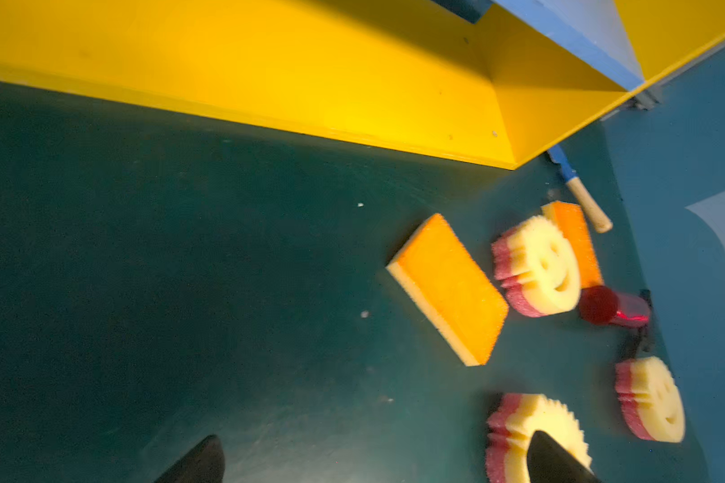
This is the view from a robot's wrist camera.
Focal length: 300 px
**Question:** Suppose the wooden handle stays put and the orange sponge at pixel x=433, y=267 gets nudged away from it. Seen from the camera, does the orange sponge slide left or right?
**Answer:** left

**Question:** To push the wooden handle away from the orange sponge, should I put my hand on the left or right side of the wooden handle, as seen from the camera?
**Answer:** left

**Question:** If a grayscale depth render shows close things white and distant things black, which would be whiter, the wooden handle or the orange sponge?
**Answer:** the orange sponge

